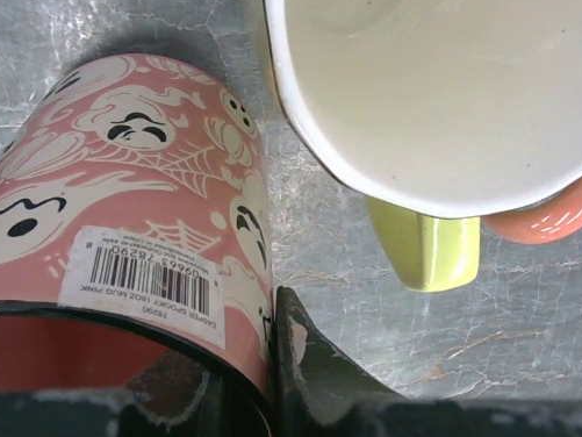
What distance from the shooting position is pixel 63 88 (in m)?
0.144

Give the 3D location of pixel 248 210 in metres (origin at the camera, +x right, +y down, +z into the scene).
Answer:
(-0.011, -0.002, 0.126)

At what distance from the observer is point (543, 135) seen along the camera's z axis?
0.110m

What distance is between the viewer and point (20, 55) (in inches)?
6.94

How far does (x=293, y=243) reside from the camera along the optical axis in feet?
0.771

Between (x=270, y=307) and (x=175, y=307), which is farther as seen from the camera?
(x=270, y=307)

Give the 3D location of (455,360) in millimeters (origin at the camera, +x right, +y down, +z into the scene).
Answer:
(95, 83, 294)

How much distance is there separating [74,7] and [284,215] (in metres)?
0.116

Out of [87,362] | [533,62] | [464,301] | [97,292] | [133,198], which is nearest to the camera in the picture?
[97,292]

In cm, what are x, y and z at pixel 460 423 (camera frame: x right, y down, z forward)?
(1.1, 1.4, 3.3)

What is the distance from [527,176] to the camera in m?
0.106

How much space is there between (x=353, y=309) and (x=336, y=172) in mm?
178

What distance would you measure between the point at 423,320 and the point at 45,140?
0.217m

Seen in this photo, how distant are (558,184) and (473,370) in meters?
0.225

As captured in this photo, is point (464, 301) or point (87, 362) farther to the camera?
point (464, 301)

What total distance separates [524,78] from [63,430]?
0.123 m

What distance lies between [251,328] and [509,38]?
0.317 feet

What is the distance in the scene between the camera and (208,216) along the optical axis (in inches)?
4.23

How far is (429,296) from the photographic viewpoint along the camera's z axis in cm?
26.6

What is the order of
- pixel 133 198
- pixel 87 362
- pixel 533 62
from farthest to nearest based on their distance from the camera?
pixel 87 362
pixel 533 62
pixel 133 198

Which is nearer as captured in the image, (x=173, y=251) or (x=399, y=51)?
(x=173, y=251)

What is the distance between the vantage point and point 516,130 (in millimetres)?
114

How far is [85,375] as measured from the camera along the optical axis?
0.469 ft
